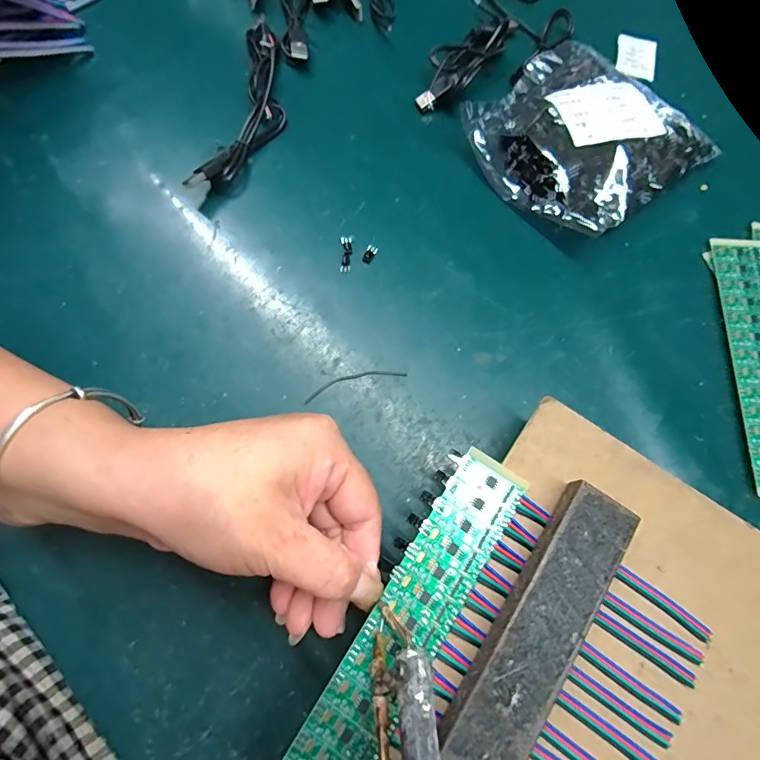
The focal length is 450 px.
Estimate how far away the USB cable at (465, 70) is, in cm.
33.9
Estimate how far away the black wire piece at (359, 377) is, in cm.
26.7
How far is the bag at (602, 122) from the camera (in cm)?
30.9
